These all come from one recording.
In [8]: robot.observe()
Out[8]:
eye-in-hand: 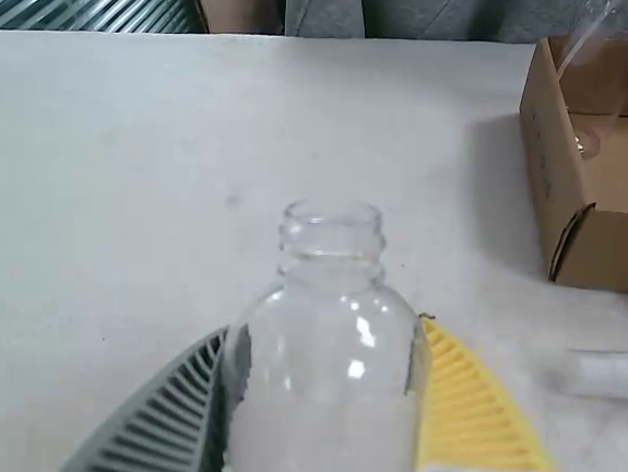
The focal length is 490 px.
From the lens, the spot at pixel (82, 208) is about thirty-three centimetres away.
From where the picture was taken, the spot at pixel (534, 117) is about thirty-one centimetres away.
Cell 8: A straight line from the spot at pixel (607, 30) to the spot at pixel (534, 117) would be six centimetres long.
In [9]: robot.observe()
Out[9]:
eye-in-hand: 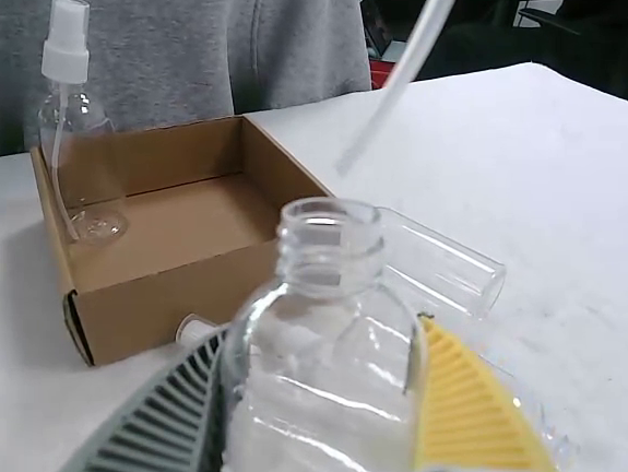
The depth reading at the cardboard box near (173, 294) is twenty-eight centimetres.
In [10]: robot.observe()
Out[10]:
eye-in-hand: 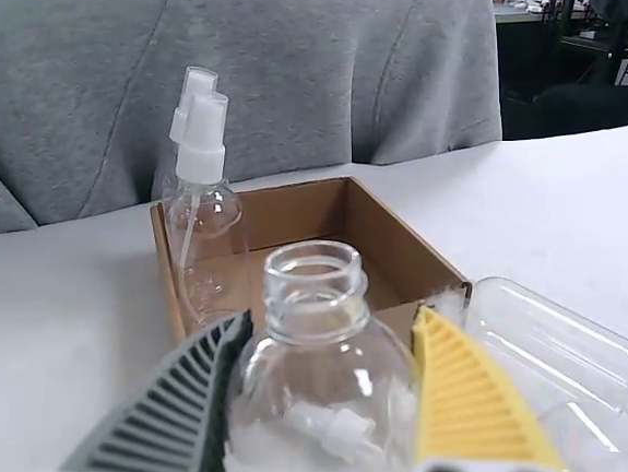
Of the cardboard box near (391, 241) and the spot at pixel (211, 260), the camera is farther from the cardboard box near (391, 241).
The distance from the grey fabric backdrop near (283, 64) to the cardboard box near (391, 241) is nineteen centimetres.
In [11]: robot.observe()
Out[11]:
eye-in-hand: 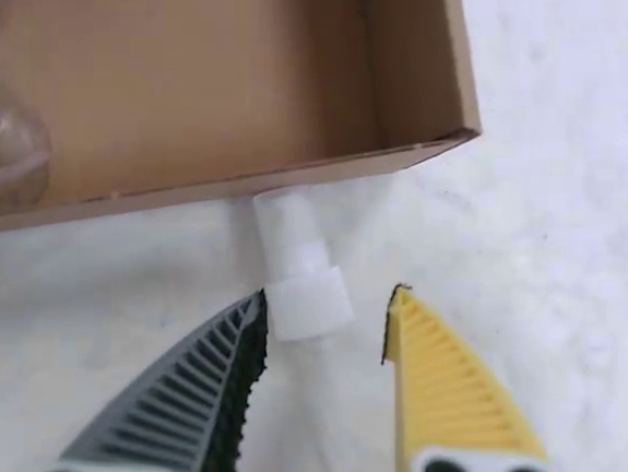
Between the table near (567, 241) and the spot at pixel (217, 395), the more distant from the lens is the table near (567, 241).
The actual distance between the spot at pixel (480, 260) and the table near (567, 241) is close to three centimetres.
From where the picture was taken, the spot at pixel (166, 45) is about sixteen centimetres away.
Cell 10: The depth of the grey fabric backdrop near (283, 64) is forty-two centimetres.
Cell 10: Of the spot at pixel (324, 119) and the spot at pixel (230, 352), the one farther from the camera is the spot at pixel (324, 119).
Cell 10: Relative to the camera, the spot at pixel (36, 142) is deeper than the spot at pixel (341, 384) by twenty-eight centimetres.
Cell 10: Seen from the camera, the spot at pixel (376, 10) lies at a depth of forty-one centimetres.
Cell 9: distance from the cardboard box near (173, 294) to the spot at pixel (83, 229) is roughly thirteen centimetres
